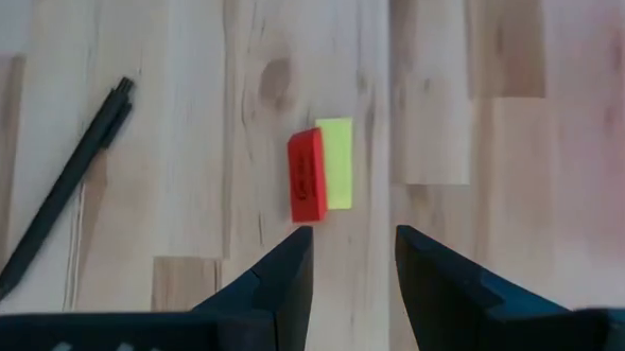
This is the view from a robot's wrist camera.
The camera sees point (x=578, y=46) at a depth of 18 centimeters.
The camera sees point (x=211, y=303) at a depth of 6 centimeters.
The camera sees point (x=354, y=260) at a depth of 18 centimeters.
